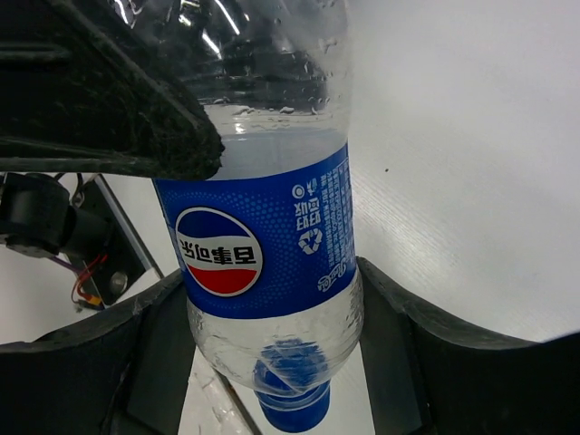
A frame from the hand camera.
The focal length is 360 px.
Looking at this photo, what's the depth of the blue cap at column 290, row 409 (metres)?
Looks like 0.132 m.

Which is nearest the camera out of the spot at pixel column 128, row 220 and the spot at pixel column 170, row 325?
The nearer one is the spot at pixel column 170, row 325.

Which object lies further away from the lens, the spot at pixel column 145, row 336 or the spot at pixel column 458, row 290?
The spot at pixel column 458, row 290, by depth.

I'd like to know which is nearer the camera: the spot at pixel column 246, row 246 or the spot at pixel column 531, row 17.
The spot at pixel column 246, row 246 is the nearer one.

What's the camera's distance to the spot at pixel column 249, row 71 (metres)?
Around 0.082 m.

